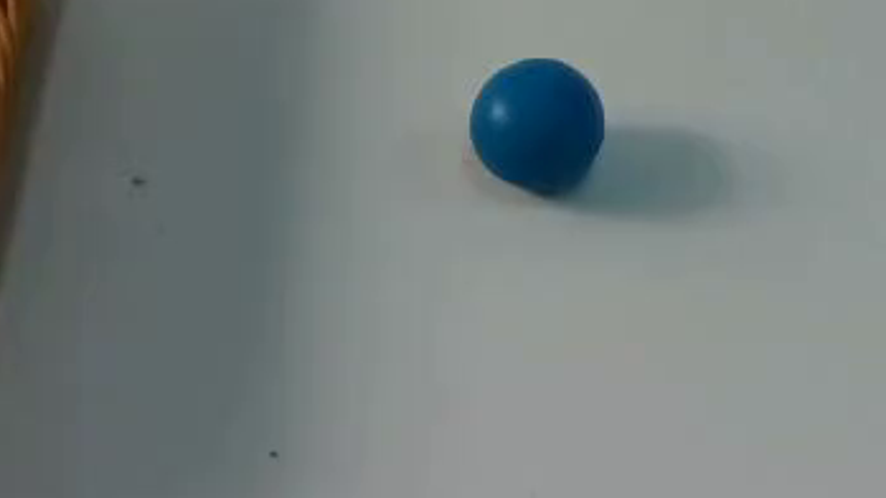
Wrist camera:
For the small blue round ball, the width is 4.3 cm.
The small blue round ball sits 49.1 cm from the camera.
